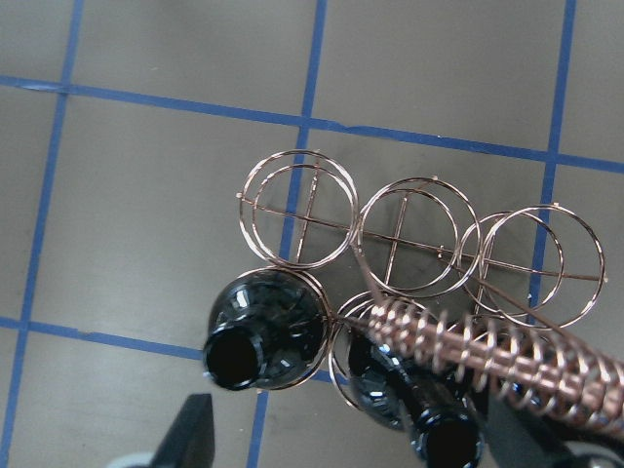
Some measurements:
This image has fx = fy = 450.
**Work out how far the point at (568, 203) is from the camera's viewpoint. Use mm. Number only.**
423

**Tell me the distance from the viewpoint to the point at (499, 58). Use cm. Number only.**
42.9

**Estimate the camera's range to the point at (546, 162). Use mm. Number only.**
425

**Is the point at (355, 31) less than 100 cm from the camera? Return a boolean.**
True

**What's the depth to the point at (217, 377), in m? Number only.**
0.189

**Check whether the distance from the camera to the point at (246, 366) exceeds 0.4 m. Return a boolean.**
False

